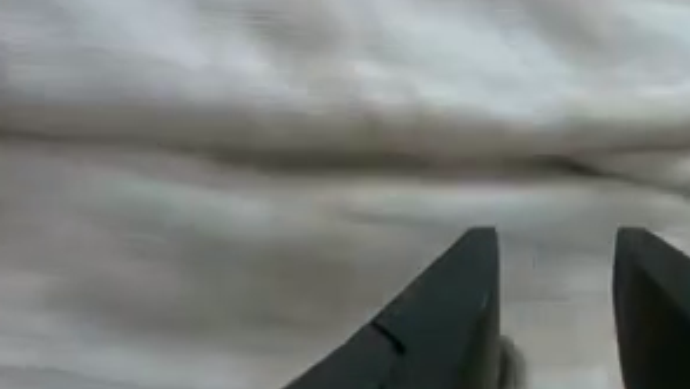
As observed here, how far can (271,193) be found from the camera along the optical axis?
15.3 cm

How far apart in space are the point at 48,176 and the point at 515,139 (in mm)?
93

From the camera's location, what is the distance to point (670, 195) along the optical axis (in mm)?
177

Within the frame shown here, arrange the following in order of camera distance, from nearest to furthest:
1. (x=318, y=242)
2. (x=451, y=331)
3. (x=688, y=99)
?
1. (x=451, y=331)
2. (x=318, y=242)
3. (x=688, y=99)

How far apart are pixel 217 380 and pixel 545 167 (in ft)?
0.281

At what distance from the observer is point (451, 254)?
0.095 meters

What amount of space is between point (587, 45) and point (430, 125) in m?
0.066

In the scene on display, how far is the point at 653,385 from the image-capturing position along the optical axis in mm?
83

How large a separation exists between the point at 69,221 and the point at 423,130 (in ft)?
0.229

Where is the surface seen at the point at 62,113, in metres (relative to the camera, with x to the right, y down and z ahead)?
(-0.048, -0.014, 0.143)

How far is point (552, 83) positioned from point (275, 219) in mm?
81

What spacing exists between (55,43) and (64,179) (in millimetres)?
25

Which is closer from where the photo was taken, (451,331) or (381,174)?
(451,331)

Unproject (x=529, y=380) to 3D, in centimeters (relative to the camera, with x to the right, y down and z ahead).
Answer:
(3.6, 3.7, 14.8)

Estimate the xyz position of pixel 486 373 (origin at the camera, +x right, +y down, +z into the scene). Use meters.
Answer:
(0.015, 0.019, 0.080)

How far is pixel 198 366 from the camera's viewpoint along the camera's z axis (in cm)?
13.9

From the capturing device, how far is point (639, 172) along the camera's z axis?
0.578 ft

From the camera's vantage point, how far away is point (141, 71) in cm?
15.0

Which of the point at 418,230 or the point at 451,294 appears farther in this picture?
the point at 418,230

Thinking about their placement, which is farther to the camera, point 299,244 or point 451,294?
point 299,244

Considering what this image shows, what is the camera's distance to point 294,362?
0.470 feet

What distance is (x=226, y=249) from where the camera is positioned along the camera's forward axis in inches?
5.80

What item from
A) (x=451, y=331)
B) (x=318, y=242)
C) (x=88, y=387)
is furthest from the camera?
(x=318, y=242)
